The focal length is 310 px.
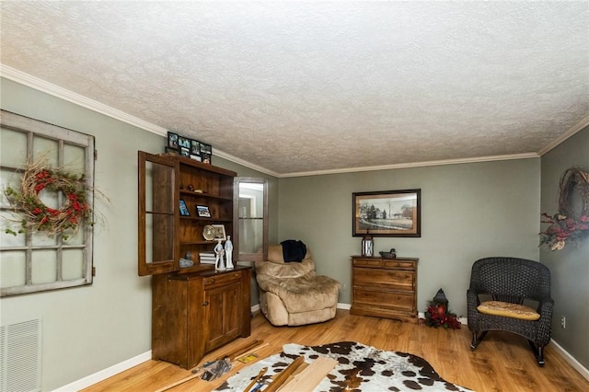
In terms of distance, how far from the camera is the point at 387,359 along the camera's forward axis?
3.26 meters

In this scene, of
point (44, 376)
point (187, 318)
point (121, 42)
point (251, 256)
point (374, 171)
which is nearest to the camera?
point (121, 42)

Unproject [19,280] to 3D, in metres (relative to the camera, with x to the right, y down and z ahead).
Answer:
(-1.97, 0.60, 2.23)

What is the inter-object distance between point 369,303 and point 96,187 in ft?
13.0

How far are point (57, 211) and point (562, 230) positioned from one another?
4.50 m

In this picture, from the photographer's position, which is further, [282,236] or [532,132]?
[282,236]

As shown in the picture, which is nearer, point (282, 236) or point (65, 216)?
point (65, 216)

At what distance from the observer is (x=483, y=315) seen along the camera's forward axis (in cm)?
352

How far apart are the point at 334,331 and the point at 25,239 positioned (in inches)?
136

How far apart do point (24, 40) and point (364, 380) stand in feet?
11.5

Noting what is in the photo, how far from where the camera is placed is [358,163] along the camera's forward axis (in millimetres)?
5059

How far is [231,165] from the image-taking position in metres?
4.66

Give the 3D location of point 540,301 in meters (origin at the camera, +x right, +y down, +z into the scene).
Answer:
(2.75, 1.18, 3.47)

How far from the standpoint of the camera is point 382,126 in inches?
128

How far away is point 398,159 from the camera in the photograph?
4793mm

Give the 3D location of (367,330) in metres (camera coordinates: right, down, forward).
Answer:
(0.98, 1.81, 4.17)

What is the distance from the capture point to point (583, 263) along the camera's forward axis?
10.1 feet

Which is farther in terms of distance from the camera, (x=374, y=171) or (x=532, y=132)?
(x=374, y=171)

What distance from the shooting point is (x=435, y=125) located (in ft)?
10.5

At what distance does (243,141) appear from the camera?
381 centimetres

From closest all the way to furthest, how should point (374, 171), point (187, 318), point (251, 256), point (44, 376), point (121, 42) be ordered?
point (121, 42) < point (44, 376) < point (187, 318) < point (251, 256) < point (374, 171)

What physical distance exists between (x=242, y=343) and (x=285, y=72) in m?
3.08

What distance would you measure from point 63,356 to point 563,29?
156 inches
